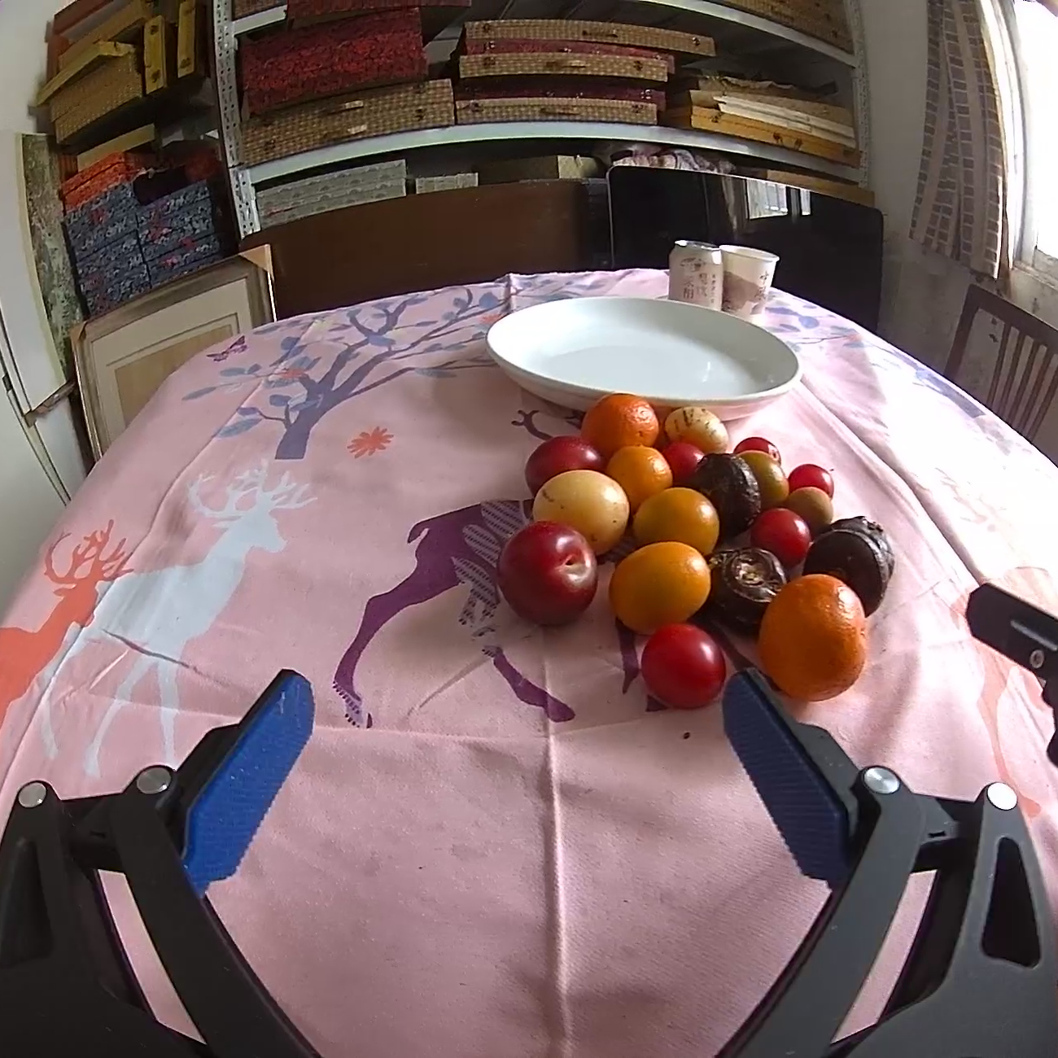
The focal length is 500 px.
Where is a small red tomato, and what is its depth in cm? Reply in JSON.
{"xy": [684, 670], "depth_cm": 16.2}
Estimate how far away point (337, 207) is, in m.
1.023
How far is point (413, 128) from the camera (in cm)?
89.8
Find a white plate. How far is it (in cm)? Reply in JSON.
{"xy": [575, 351], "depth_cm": 42.3}
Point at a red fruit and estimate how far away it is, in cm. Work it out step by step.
Pixel: (548, 563)
Edge pixels: (547, 522), (547, 624)
Size in pixels = 624 - 522 = 102 px
True size ≈ 4.0 cm
Distance from the camera = focal length * true size / size in pixels = 500 * 4.0 / 102 = 19.6 cm
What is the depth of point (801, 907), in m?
0.104
